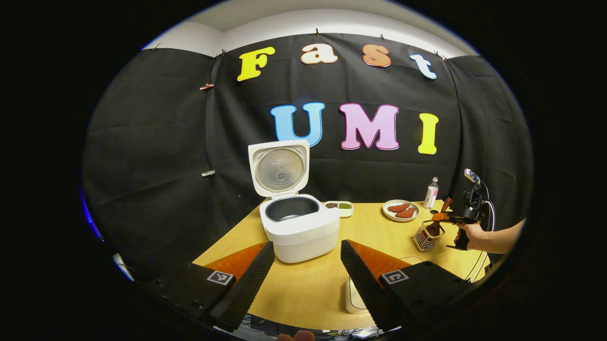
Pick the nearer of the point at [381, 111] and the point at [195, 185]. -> The point at [381, 111]
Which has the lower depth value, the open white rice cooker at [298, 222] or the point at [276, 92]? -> The open white rice cooker at [298, 222]
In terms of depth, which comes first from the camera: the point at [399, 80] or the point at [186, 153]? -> The point at [399, 80]
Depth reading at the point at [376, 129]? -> 73.5 centimetres
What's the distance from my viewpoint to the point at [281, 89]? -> 79.3 centimetres
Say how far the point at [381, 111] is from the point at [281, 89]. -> 60.7 centimetres
